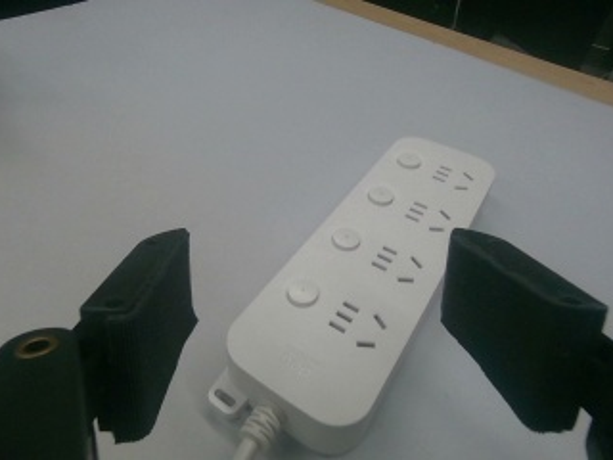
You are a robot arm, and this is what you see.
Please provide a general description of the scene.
A white power strip with four outlets and four round buttons lies diagonally on a plain, pale surface. Its white cord extends toward the bottom of the view, and two dark gripper fingers are visible on either side. A light brown edge and a dark area appear at the upper right.
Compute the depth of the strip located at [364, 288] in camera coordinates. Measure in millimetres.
199 millimetres.
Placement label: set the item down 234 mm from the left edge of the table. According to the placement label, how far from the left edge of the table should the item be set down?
The item should be set down 234 mm from the left edge of the table.
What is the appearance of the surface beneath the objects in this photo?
The surface is smooth, plain and pale bluish-grey.
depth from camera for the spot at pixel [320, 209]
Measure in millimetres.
285 millimetres.
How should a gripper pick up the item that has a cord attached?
Grasp its body by the long sides, without pulling the cord.
